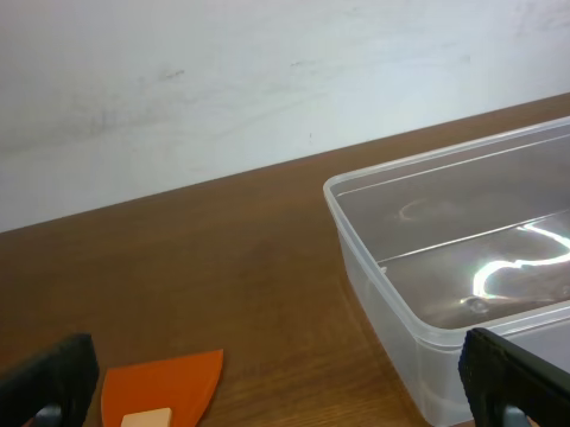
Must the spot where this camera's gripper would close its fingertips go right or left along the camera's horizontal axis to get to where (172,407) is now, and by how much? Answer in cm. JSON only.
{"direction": "left", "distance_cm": 7.7}

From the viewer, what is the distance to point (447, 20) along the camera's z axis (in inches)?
22.93

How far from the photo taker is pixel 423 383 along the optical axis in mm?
218

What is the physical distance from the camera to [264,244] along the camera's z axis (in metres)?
0.438

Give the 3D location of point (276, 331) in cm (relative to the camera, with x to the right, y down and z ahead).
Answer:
(-0.8, 10.0, 32.5)

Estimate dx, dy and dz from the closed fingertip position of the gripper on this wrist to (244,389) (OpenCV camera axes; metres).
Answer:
(-0.029, 0.096, 0.188)

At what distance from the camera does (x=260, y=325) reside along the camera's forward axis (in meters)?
0.335

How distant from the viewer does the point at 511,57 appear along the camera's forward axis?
626 millimetres

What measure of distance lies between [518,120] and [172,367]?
0.614 meters

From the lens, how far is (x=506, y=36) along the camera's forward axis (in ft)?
1.997

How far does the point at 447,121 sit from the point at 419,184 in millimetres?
375

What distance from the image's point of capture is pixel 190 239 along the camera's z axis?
1.576 feet

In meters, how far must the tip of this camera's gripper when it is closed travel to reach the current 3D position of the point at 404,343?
0.143

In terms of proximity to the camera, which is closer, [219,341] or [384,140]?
[219,341]

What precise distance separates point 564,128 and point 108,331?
45.6 cm

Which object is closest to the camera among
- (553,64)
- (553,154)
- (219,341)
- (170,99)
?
(219,341)

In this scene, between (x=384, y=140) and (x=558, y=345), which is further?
(x=384, y=140)

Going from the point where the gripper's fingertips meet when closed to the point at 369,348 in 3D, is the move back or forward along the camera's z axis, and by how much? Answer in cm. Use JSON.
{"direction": "forward", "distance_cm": 19.9}

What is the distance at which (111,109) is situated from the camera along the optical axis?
0.547 meters

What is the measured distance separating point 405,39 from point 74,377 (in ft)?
2.054

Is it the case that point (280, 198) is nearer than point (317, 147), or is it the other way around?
point (280, 198)

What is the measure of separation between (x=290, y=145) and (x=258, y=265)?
27.2cm

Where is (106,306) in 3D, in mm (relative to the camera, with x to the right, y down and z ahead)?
(-185, 96, 395)

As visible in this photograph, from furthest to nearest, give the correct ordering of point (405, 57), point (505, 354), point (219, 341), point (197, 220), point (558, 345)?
1. point (405, 57)
2. point (197, 220)
3. point (219, 341)
4. point (558, 345)
5. point (505, 354)

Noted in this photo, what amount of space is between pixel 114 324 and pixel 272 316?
6.18 inches

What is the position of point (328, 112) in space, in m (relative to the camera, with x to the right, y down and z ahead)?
(0.068, -0.160, 0.610)

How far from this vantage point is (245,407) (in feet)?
0.889
